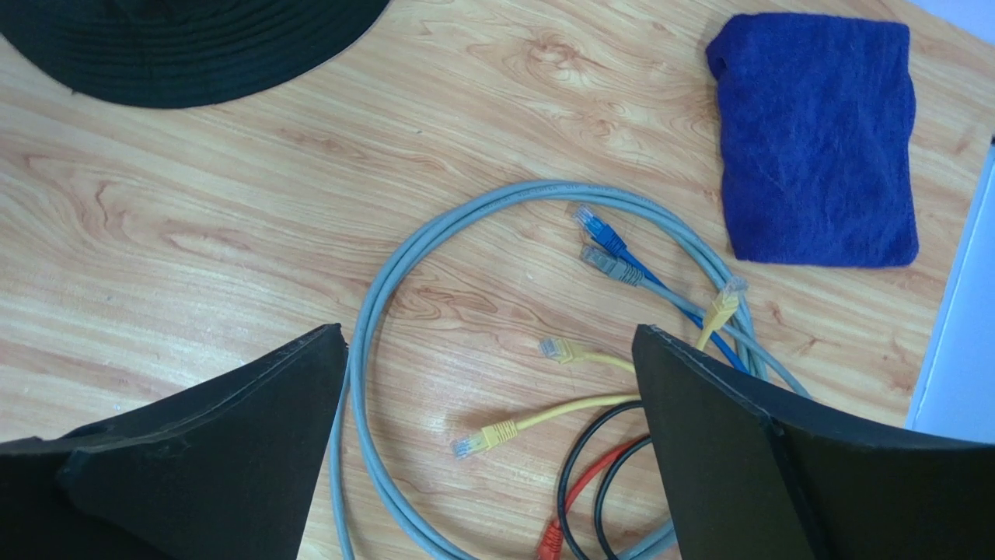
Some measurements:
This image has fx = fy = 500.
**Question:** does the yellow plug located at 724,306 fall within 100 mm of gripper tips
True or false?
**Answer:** false

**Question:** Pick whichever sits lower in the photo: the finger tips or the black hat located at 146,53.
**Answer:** the finger tips

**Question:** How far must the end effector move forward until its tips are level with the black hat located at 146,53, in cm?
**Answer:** 19.0 cm

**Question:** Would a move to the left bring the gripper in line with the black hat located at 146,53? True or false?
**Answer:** true

